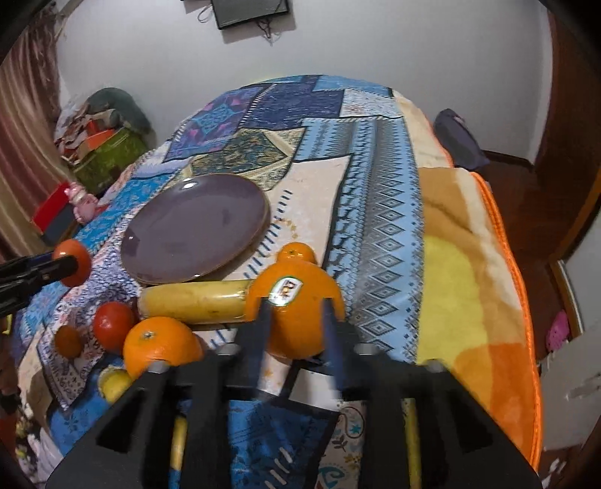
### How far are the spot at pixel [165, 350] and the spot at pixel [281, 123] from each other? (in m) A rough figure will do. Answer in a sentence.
It comes to 0.43 m.

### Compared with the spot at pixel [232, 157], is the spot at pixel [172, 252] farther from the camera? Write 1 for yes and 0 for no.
0

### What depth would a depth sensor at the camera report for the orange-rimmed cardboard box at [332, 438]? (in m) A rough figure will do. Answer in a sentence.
I can't tell, because I don't see any orange-rimmed cardboard box.

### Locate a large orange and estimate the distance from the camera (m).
[296, 312], 0.12 m

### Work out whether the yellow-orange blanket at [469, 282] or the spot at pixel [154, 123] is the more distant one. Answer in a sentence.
The farther one is the spot at pixel [154, 123].

